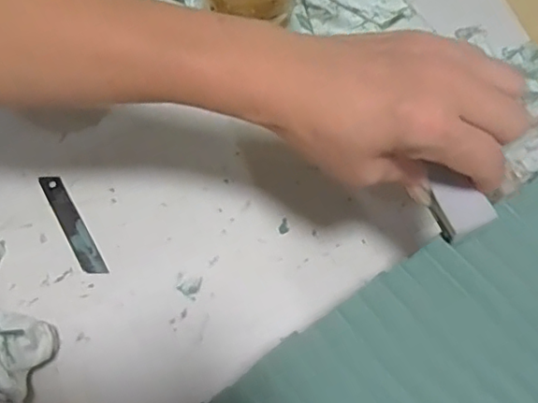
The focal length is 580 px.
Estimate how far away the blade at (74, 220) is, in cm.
47.1
